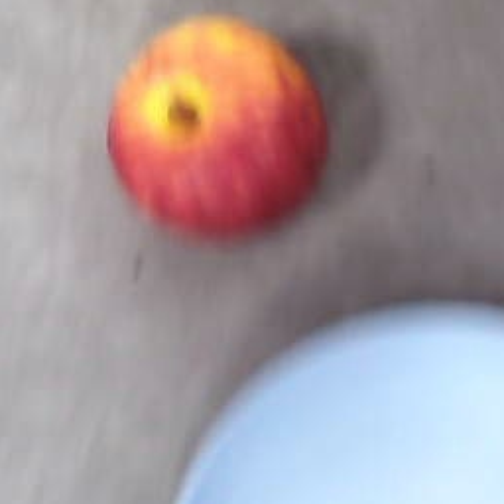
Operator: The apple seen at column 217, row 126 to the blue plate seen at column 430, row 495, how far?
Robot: 145 mm
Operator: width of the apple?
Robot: 77 mm
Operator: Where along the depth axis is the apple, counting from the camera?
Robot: 286 mm
